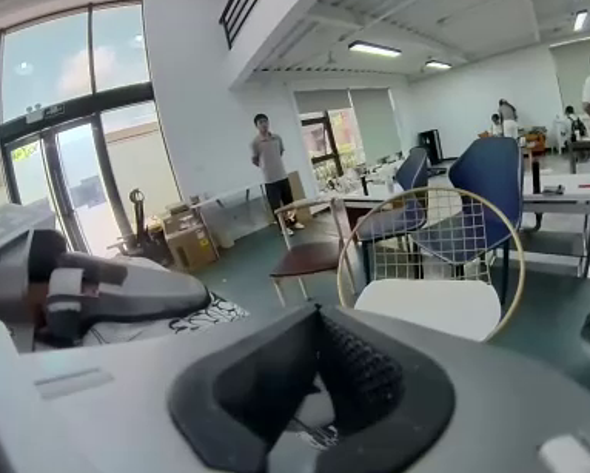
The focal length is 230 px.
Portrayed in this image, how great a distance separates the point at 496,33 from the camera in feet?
7.438

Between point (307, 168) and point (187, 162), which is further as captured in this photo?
point (307, 168)

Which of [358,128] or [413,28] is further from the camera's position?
[358,128]

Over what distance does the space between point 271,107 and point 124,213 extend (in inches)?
114.16

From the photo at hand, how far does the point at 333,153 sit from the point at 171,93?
10.477 feet

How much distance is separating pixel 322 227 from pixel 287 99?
2.393 metres

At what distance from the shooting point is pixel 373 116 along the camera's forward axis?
4.781 meters

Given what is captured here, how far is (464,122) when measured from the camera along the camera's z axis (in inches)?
161.04

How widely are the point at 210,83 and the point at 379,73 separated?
4069 millimetres

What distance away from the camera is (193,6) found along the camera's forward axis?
2.549 meters

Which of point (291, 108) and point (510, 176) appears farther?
point (291, 108)

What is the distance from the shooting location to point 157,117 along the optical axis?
2.985 metres

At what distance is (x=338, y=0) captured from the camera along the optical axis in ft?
5.582

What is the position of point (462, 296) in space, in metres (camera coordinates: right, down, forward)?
(0.448, 0.180, 0.544)

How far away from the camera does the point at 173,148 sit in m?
3.037

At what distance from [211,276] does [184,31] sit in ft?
12.046

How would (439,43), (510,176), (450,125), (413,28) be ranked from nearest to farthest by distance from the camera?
(510,176) < (413,28) < (439,43) < (450,125)

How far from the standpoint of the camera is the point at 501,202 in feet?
2.616

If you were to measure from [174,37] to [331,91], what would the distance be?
3.141 metres

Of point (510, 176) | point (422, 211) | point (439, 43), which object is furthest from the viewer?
point (439, 43)

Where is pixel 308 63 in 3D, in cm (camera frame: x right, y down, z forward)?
(19.4, -301.1, 338.4)

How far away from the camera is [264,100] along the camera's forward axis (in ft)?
11.432

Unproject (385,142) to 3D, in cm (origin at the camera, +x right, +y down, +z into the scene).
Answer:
(221.4, -225.8, 507.0)
